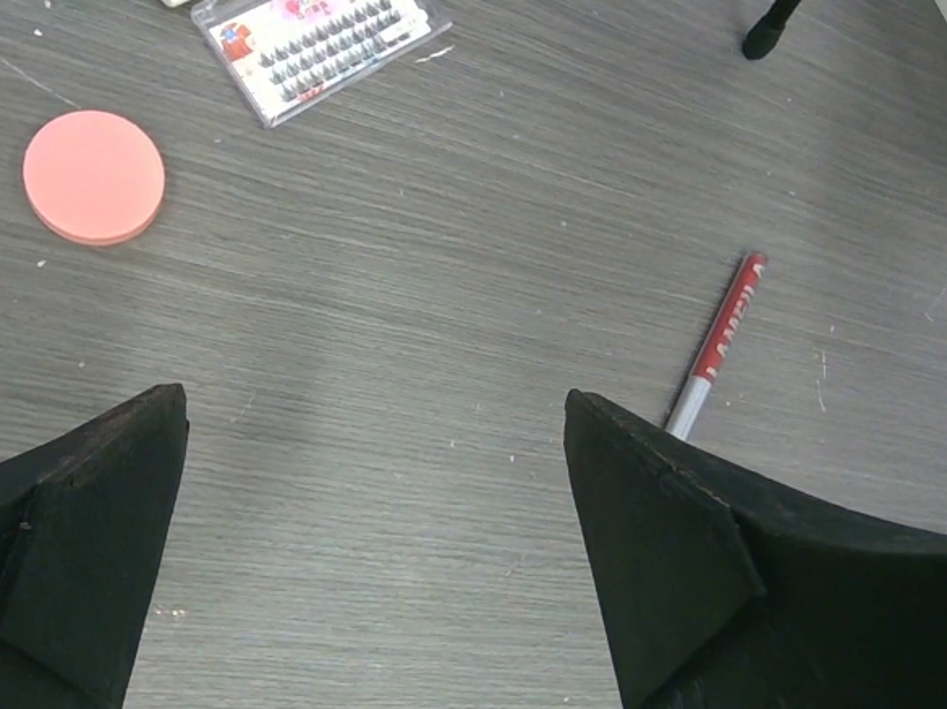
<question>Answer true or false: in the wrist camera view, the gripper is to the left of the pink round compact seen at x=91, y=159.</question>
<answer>false</answer>
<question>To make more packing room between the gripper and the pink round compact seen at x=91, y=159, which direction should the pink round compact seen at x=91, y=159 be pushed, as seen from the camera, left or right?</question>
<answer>left</answer>
